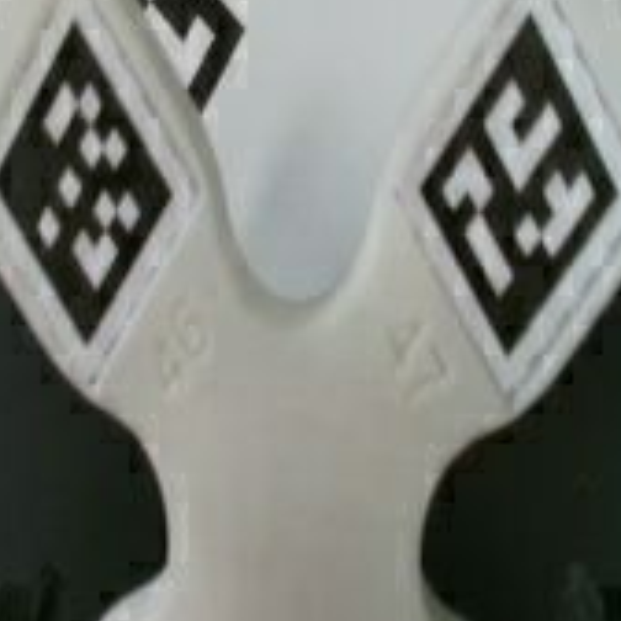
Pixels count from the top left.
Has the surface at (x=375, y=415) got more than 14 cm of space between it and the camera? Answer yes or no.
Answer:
No.
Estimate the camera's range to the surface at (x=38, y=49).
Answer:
Maybe 8.4 cm.
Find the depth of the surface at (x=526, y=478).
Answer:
13.3 cm or so.
